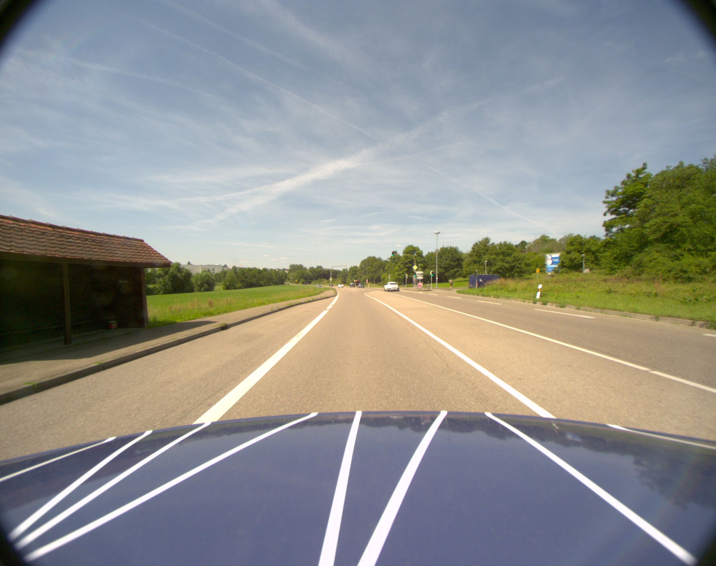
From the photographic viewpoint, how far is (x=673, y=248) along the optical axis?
18599 mm

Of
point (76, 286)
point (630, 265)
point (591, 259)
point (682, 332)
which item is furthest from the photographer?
point (591, 259)

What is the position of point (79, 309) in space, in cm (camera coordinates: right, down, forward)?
(-918, 79, 826)

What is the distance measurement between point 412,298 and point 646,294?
14.8 metres

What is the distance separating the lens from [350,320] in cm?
1117

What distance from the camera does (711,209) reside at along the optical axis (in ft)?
55.5

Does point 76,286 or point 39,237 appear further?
point 76,286

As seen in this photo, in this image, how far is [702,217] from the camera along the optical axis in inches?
674

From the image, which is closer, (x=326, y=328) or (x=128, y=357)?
(x=128, y=357)

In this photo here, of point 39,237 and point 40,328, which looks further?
point 40,328

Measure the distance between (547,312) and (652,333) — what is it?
4.96 m

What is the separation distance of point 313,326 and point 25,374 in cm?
692

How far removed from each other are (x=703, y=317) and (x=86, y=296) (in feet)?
65.8

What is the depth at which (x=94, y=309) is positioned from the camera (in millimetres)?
8632

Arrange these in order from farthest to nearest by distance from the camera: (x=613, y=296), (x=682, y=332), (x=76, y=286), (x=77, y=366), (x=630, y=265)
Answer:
(x=630, y=265)
(x=613, y=296)
(x=76, y=286)
(x=682, y=332)
(x=77, y=366)

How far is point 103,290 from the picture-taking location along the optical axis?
8787mm

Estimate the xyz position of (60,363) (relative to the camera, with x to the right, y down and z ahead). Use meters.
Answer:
(-6.45, 1.68, 5.42)

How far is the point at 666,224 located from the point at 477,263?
49.8m

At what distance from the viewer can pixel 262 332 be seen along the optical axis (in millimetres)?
8944

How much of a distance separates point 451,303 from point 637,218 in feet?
68.4

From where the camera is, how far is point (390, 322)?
10.3m

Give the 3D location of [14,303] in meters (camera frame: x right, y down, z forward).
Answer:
(-9.32, 0.48, 6.79)

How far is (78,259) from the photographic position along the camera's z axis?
6.14 m
